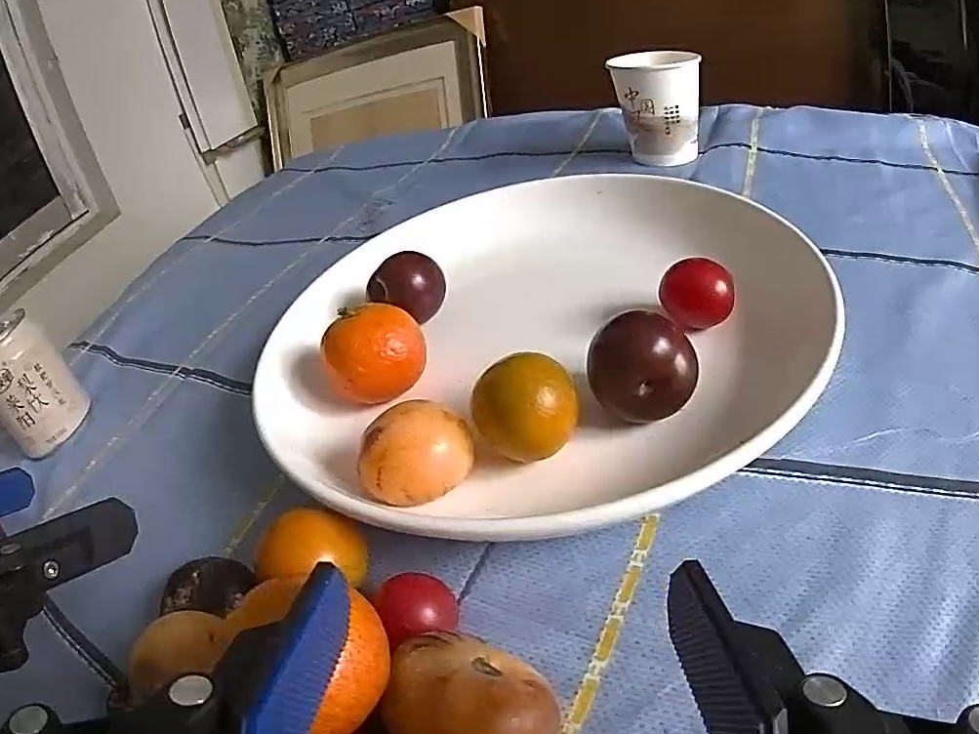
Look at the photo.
In the real scene, the plate located at (543, 262) and the white paper cup located at (656, 85) are separated by seven inches, point to point.
A straight line from the dark fruit located at (640, 354) to the large orange located at (374, 346) would be four inches long.
The camera is separated from the large orange located at (374, 346) by ten inches.
